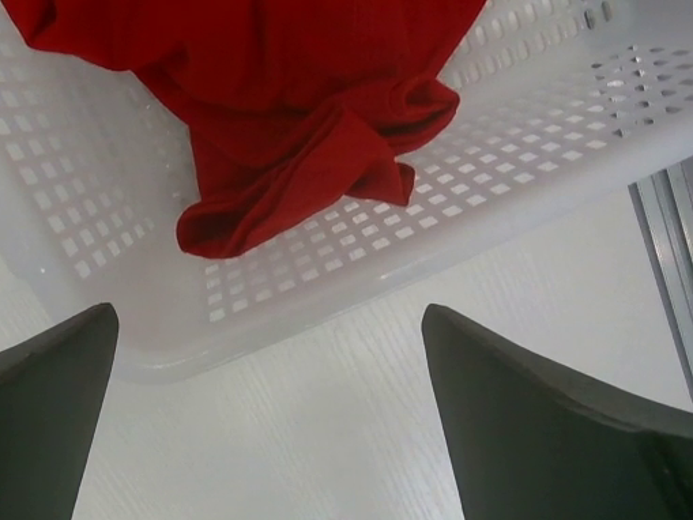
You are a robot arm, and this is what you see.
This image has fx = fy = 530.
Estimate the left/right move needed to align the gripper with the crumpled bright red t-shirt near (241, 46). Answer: Approximately 1.1 centimeters left.
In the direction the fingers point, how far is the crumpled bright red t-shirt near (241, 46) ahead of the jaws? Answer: Looks like 13.7 centimeters.
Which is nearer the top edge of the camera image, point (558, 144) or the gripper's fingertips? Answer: Point (558, 144) is closer to the top edge than the gripper's fingertips.
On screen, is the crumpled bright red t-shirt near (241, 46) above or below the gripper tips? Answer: The crumpled bright red t-shirt near (241, 46) appears above the gripper tips in the photo.
